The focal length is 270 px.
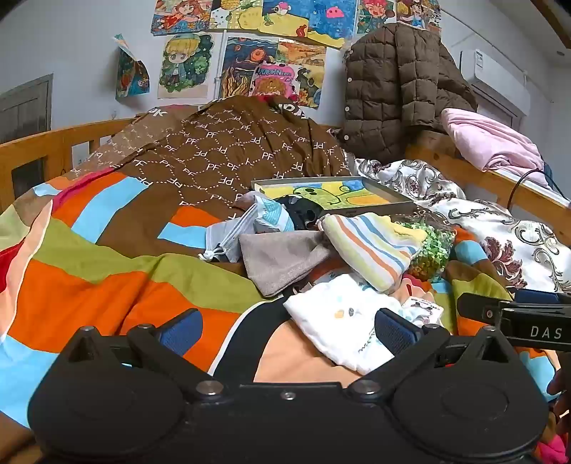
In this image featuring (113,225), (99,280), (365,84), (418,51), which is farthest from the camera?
(365,84)

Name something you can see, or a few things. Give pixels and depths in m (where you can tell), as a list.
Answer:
- brown puffer jacket (393, 89): 0.854 m
- air conditioner (496, 82)

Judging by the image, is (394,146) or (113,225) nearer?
(113,225)

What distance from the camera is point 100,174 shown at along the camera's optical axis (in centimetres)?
36.5

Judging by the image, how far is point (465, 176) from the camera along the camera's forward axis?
0.63 metres

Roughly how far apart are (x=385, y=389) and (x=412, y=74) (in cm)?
103.3

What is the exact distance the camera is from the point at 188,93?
3.564 feet

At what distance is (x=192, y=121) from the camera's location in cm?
77.3

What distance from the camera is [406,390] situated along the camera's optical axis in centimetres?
5.3

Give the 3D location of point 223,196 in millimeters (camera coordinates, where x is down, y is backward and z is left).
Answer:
(-107, -571, 147)

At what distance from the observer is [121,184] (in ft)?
1.24

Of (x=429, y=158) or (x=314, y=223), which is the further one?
(x=429, y=158)

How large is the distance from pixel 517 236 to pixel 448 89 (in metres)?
0.79

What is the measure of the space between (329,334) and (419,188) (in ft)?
2.19

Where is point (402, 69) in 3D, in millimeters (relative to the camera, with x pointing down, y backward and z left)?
(-659, -773, -416)

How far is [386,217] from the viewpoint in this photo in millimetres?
431

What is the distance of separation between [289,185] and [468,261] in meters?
0.50

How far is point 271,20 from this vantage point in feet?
3.21
